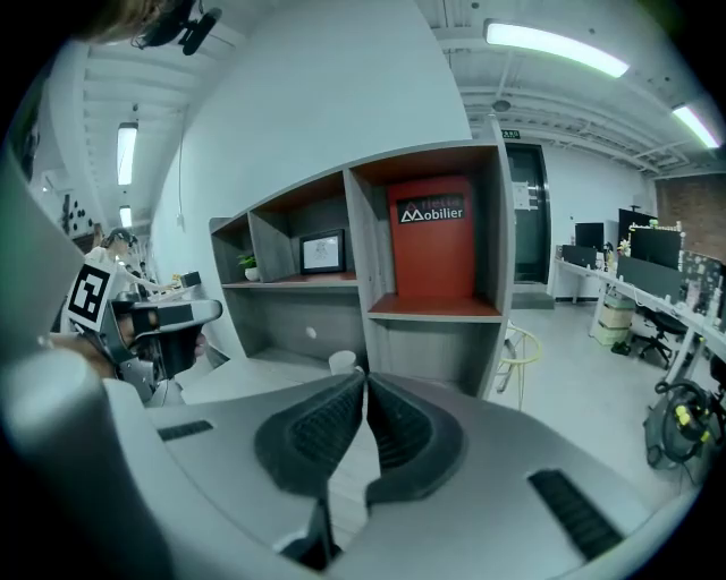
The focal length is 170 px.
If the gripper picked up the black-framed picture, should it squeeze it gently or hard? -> Gently
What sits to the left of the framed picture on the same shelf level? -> Plant
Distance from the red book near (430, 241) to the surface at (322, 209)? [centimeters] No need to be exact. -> 30 centimetres
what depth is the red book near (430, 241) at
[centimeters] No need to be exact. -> 33 centimetres
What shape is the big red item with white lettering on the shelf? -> Rectangular
